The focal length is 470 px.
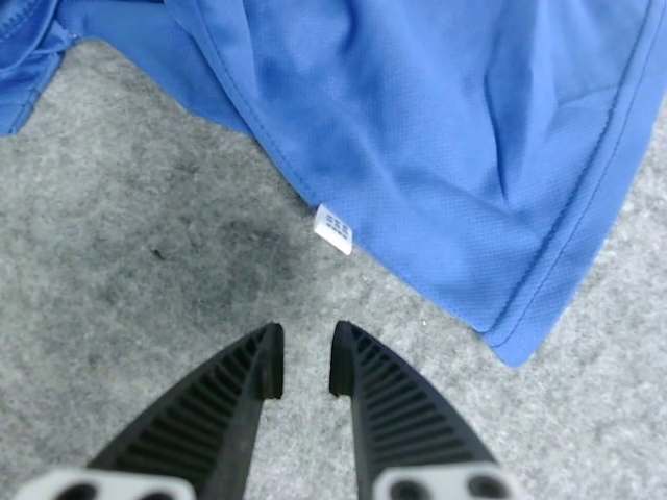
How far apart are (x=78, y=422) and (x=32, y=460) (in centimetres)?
1.8

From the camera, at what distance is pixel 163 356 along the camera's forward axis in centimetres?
16.0

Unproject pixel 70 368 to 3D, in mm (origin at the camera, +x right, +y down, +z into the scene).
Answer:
(-90, 39, 156)

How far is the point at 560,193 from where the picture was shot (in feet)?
0.608

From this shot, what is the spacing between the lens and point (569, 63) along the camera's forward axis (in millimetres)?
196

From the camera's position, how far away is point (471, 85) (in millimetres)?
191

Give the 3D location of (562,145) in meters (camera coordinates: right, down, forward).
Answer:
(0.089, -0.042, 0.190)

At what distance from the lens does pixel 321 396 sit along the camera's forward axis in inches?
6.46

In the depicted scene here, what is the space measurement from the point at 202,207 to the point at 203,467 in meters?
0.110

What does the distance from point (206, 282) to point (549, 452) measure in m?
0.136

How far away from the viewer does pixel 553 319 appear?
0.177 m

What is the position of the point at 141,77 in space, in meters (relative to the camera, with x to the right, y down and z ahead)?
(-0.077, -0.066, 0.182)

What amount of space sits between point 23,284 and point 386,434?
138 mm

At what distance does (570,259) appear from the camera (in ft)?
0.588

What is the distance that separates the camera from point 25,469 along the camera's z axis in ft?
0.487

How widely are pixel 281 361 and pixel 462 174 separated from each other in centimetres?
10.5

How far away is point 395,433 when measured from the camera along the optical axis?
0.291 ft
